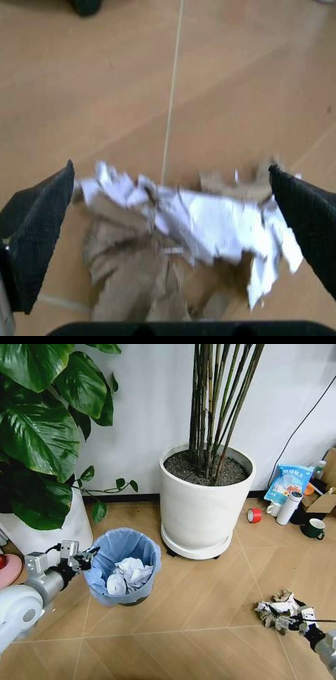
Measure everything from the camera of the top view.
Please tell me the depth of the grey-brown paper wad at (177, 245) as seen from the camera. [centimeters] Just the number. 22.4
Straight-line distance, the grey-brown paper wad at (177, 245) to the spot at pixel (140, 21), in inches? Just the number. 12.9
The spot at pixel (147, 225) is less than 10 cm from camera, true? no
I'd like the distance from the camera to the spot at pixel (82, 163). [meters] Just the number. 0.254
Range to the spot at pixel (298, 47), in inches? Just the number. 17.7
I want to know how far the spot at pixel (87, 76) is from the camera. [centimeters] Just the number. 32.5
